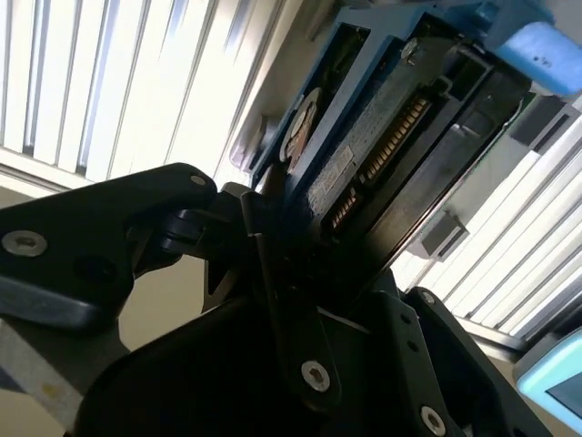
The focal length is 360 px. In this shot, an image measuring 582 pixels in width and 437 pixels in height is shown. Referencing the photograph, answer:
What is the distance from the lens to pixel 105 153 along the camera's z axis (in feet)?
0.977

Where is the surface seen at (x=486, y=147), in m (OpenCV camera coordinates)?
(0.047, -0.017, 0.086)

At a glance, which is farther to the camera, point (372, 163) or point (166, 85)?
point (166, 85)

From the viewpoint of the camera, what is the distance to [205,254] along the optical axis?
10.8 cm

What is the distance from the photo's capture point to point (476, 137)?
86mm

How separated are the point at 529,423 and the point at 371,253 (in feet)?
0.177

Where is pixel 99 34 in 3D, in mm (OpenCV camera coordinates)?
(-133, -128, 250)

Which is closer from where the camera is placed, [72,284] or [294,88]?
[72,284]

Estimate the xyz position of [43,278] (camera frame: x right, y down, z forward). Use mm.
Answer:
(-43, 11, 62)

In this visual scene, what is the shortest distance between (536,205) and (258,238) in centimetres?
31.2

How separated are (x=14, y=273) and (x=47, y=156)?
292 mm

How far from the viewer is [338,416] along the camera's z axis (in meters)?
0.067

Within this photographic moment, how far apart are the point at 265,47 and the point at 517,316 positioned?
373mm

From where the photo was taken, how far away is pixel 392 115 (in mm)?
98

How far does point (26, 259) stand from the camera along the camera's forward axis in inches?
2.49

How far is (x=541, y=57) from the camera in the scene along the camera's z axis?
73 mm

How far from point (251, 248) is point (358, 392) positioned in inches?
1.74

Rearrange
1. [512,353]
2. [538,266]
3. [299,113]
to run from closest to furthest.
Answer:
[299,113], [538,266], [512,353]

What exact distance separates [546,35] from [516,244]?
317mm

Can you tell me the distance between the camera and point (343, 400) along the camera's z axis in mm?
71

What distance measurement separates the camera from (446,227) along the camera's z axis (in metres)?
0.303

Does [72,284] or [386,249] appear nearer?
[72,284]

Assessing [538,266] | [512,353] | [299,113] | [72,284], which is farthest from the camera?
[512,353]
